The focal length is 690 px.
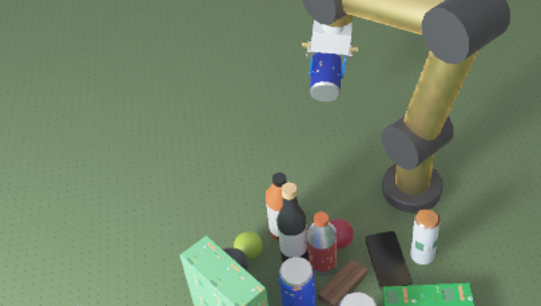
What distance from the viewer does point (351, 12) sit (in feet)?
4.587

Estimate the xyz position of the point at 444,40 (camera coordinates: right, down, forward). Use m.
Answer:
(0.309, -0.200, 1.206)

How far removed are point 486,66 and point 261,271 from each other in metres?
0.932

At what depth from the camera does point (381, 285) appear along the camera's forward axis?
1459mm

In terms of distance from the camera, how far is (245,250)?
1.505 m

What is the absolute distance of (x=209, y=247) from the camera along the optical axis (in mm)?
1289

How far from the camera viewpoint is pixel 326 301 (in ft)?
4.703

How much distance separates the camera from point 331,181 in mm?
1689

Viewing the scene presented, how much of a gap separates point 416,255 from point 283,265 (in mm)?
309

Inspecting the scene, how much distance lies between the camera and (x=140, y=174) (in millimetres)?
1754

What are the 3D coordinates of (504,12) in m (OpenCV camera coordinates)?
(0.416, -0.250, 1.195)

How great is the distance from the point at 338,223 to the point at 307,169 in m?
0.249

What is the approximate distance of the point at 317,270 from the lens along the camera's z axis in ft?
4.883

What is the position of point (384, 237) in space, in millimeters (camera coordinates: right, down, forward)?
(257, 190, 1547)

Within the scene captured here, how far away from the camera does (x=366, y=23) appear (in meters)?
2.139
